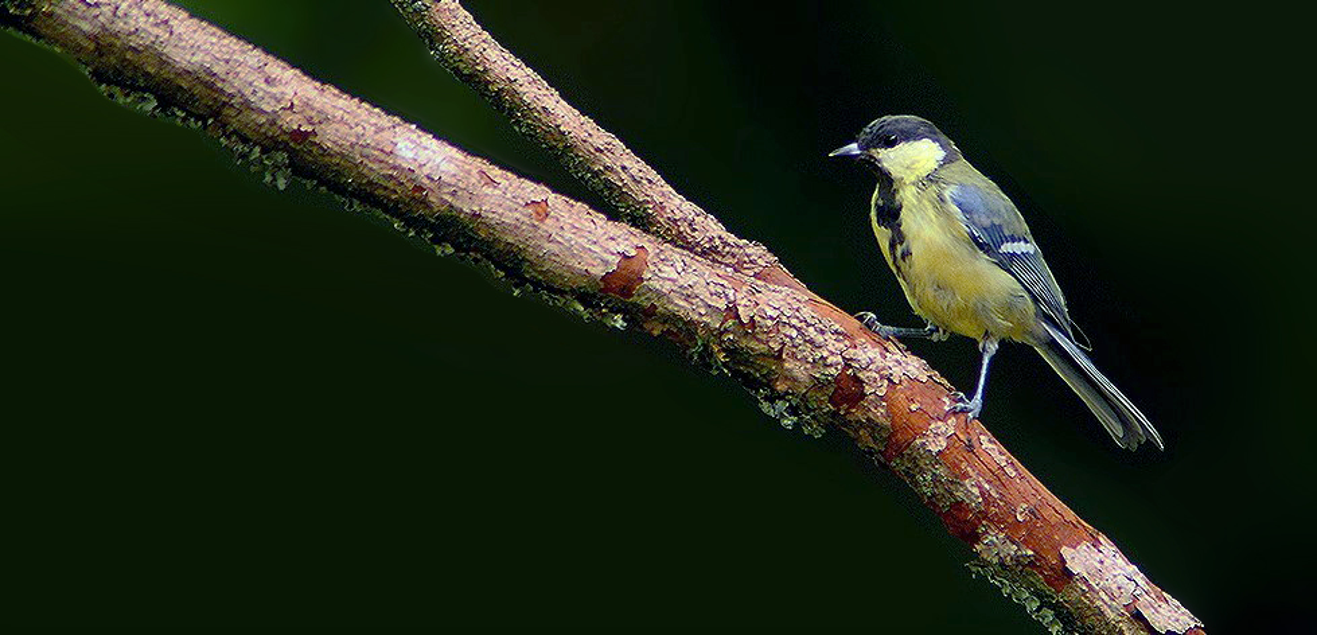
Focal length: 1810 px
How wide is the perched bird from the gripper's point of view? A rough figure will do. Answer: approx. 52 millimeters
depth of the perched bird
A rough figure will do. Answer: approx. 524 millimeters
